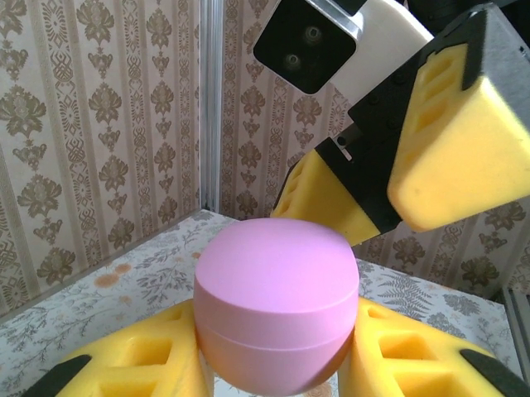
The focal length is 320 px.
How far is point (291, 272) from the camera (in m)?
0.068
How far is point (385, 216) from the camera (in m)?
0.177
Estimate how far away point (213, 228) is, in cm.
78.7
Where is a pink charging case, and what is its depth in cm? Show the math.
Pixel: (277, 291)
Opposite edges: (194, 301), (356, 313)
Span in pixels = sqrt((356 - 194)^2 + (313 - 301)^2) = 162 px
True span: about 3.5 cm
Distance from the camera = focal length * true span / span in pixels = 320 * 3.5 / 162 = 6.9 cm
